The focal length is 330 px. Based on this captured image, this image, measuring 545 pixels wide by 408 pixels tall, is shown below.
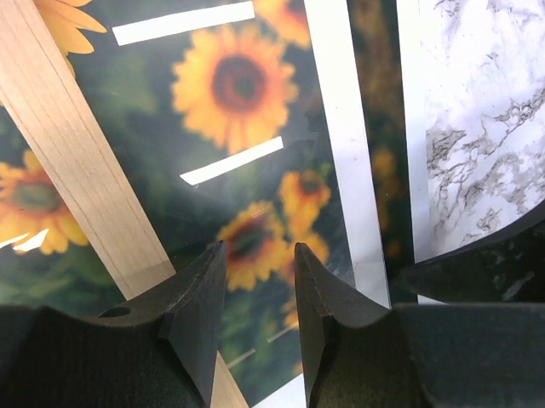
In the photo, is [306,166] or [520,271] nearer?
[306,166]

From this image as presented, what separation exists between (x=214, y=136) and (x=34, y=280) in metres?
0.090

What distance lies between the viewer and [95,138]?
12.2 centimetres

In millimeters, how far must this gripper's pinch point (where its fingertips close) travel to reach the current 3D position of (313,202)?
47

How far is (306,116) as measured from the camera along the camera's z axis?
0.546 ft

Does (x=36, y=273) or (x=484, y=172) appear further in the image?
(x=484, y=172)

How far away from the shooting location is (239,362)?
18.0 centimetres

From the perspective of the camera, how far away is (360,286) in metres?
0.213

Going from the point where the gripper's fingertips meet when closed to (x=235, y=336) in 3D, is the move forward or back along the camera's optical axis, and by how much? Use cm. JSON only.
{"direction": "forward", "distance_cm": 2.6}

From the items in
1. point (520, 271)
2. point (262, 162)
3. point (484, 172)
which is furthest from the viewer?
point (484, 172)

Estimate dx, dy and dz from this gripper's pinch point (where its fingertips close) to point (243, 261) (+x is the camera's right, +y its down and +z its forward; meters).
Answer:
(-0.009, 0.008, 0.018)

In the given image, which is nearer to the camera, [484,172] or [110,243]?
[110,243]

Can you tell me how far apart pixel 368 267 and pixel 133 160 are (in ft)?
0.500

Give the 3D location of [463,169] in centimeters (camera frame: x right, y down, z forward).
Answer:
(15.1, -3.1, 26.5)

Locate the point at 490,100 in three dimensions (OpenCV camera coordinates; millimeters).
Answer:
(176, -88, 270)

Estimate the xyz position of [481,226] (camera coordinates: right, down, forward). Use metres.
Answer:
(0.179, 0.016, 0.286)

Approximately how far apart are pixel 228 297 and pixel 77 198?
8.3cm

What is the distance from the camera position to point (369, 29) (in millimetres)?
173

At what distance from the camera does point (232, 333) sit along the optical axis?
0.571ft

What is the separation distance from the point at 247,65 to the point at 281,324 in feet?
0.448

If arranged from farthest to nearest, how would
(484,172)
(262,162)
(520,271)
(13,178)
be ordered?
(484,172) > (520,271) > (262,162) > (13,178)

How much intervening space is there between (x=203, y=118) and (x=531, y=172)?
323mm

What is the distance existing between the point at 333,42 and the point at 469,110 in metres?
0.156

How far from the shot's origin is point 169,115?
0.135m

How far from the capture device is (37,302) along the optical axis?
0.417 ft

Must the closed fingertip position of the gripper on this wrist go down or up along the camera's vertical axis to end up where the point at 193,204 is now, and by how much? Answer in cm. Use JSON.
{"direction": "up", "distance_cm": 2.1}

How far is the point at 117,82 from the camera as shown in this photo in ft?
0.405
